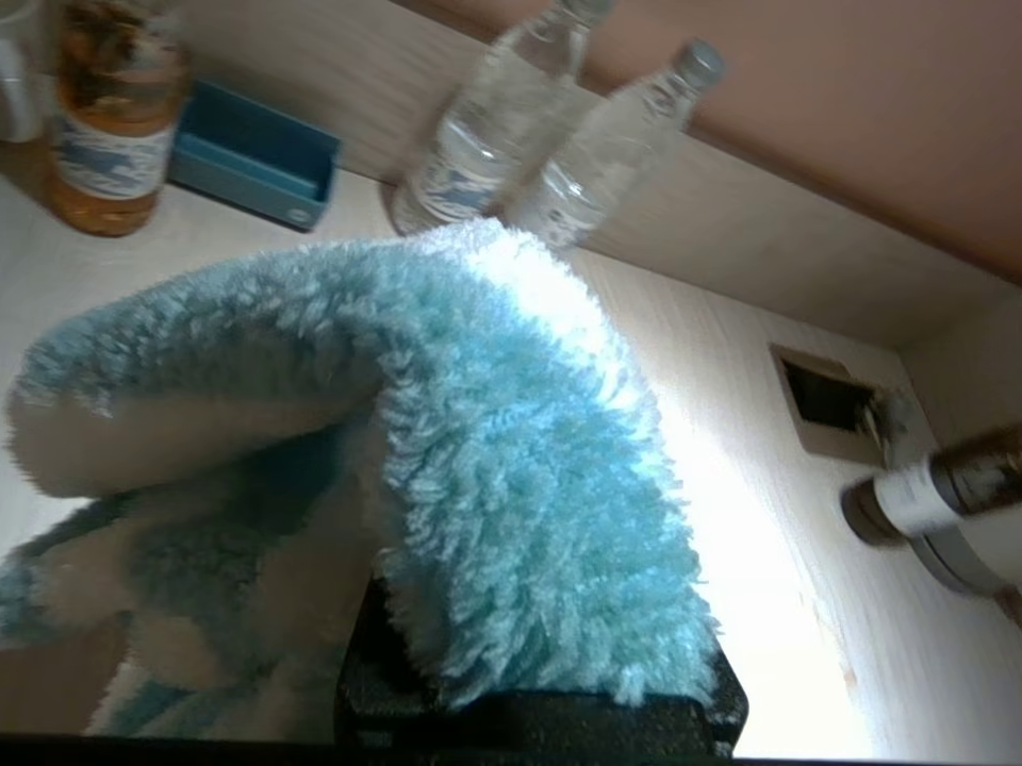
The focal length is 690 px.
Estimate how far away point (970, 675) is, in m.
0.679
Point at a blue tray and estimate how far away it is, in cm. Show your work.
Position in the image: (253, 157)
Opposite edges: (236, 205), (275, 110)
Size in pixels = sqrt((275 - 236)^2 + (205 - 110)^2) = 103 px
Physical size ≈ 7.4 cm
Distance = focal length * physical size / size in pixels = 690 * 7.4 / 103 = 49.6 cm
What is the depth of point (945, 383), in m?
0.837
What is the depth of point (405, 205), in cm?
55.4
